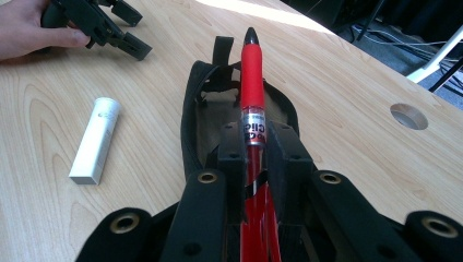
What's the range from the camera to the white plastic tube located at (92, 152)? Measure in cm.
21 cm
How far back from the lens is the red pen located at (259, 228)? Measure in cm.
9 cm
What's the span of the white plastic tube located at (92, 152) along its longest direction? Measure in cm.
9 cm
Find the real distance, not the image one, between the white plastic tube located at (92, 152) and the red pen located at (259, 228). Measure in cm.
18 cm
